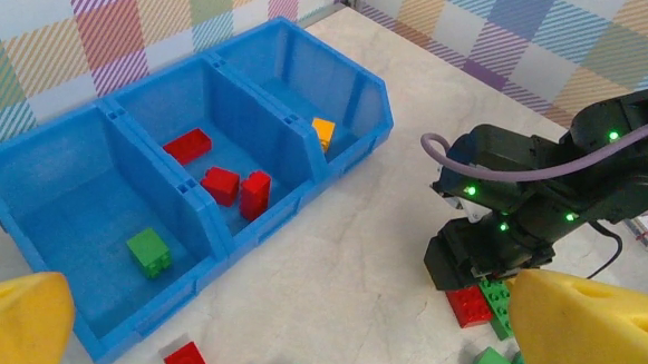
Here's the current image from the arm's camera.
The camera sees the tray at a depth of 48.9 cm.
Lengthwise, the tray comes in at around 45.2 cm.
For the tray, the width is 24.7 cm.
